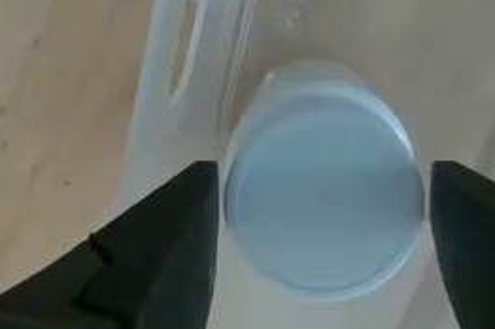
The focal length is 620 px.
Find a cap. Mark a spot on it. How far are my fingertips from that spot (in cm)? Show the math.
Where the fingertips would meet: at (337, 198), depth ≈ 10.9 cm
Cap: at (322, 203), depth ≈ 9.2 cm
Ahead = object depth - fingertip depth = 9.2 - 10.9 = -1.7 cm
Right of the fingertips ≈ -0.4 cm
Down from the fingertips ≈ -0.2 cm
Straight-line distance = √(ahead² + right² + down²) = √((-1.7)² + (-0.4)² + (-0.2)²) = 1.8 cm
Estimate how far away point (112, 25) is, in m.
0.18
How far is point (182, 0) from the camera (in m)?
0.18
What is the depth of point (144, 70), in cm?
17.9
